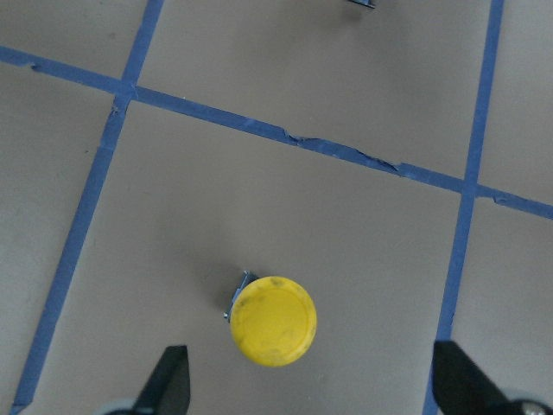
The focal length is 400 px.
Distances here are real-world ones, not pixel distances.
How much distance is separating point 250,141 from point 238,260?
7.7cm

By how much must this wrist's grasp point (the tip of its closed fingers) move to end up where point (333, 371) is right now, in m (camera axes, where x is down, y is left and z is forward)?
(0.044, -0.022, 0.088)

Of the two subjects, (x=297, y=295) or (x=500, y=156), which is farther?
(x=500, y=156)

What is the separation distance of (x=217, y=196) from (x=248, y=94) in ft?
0.234

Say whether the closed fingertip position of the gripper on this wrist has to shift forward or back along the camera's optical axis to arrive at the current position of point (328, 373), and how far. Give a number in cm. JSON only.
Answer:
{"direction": "forward", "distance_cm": 8.8}

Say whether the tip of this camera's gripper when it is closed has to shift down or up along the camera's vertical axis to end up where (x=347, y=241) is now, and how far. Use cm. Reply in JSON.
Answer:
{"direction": "up", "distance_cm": 3.6}

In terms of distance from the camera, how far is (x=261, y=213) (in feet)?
0.840

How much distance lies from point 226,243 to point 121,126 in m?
0.099

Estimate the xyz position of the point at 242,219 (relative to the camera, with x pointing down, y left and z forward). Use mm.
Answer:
(7, 23, 254)

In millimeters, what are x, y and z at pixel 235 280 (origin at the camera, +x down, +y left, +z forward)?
(45, 27, 249)

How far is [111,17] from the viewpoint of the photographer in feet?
0.858

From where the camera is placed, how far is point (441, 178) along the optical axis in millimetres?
273

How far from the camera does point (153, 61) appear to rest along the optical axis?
0.261 m

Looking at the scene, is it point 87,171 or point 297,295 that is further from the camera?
point 87,171

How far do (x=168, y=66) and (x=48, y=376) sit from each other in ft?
0.661

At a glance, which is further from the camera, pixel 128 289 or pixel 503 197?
pixel 503 197

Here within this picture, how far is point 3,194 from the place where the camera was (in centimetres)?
24.0

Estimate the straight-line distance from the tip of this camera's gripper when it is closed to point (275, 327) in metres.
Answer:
0.021

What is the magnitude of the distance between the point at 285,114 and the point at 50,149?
148 millimetres

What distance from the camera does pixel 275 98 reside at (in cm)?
26.7

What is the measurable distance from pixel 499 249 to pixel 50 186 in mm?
292

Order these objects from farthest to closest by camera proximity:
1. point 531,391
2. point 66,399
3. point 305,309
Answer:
1. point 531,391
2. point 66,399
3. point 305,309

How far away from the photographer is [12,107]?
247 mm

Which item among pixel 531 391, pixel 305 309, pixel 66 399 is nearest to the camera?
pixel 305 309

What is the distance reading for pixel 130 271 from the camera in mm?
242

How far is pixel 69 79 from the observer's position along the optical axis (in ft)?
0.831

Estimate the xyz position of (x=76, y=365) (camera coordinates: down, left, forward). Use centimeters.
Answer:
(9.2, 11.7, 23.3)
